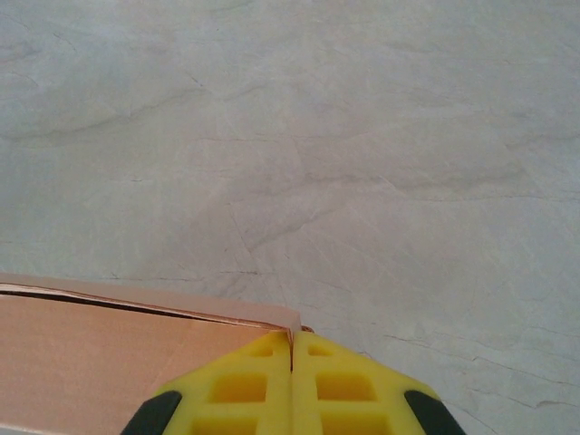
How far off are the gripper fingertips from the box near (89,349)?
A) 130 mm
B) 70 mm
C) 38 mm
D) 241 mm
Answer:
B)
